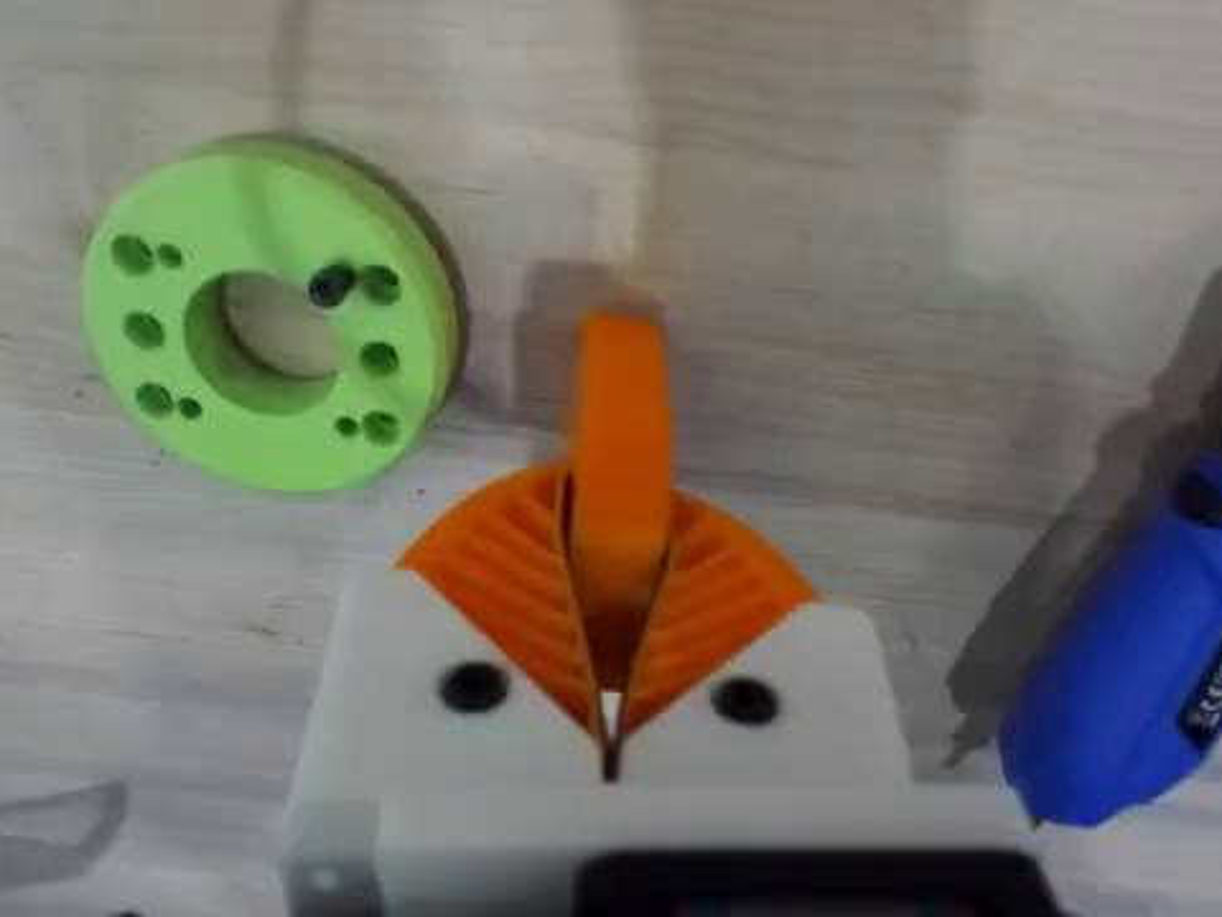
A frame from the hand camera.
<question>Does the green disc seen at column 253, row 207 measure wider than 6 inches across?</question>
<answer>No</answer>
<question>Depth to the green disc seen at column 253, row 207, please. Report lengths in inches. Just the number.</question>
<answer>8.1</answer>
